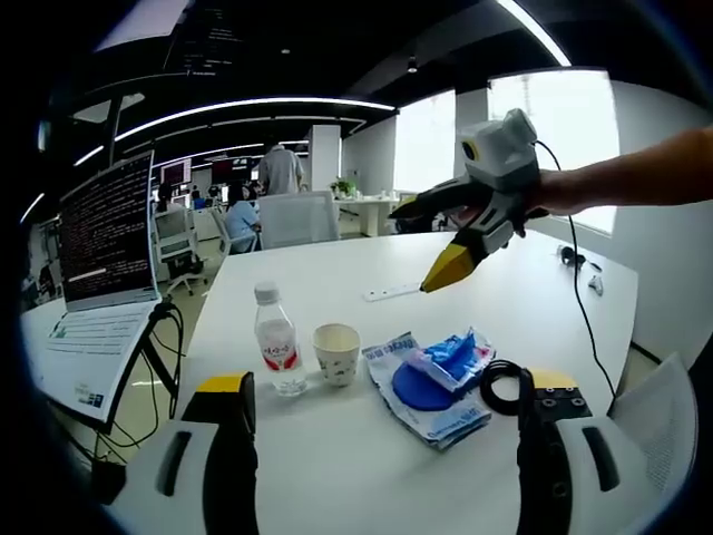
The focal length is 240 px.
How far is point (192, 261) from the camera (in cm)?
231.4
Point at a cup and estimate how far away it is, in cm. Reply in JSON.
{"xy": [335, 340], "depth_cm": 35.2}
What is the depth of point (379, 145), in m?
4.698
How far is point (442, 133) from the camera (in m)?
3.124
